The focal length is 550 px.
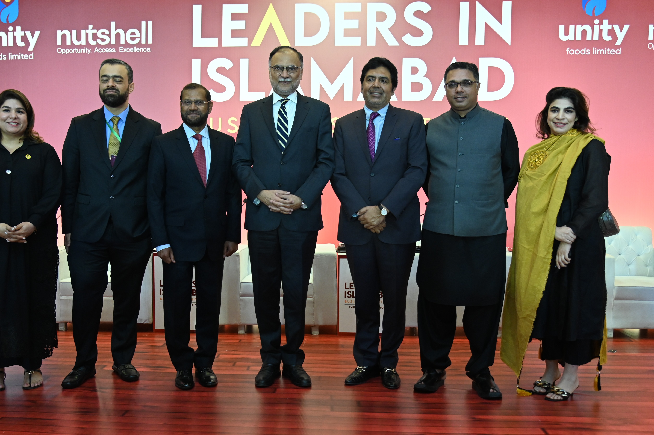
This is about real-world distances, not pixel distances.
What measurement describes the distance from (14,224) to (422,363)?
2380 mm

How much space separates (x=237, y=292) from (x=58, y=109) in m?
2.71

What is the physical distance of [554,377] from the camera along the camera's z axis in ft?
10.3

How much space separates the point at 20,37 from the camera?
5325mm

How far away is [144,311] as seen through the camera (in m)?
4.55

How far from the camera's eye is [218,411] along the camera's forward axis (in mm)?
2684

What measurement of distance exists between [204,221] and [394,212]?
103 centimetres

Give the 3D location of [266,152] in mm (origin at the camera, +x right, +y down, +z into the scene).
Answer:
(-332, -352, 2984)

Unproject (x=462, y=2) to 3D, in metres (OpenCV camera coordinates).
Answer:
(1.26, -2.00, 5.23)

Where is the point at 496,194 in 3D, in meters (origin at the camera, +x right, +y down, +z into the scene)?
(0.89, -0.12, 2.92)

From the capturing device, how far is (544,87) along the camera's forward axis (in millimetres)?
5288

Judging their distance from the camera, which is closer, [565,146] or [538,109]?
[565,146]

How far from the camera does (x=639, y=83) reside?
529 cm

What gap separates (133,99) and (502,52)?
3.56m

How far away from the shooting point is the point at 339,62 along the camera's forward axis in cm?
526

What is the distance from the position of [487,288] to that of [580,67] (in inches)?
131

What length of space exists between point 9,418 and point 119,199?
1.21 m

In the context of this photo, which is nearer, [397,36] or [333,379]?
[333,379]

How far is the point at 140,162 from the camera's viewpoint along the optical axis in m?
3.04

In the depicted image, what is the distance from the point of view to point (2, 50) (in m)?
5.35

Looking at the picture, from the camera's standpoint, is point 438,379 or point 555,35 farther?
point 555,35
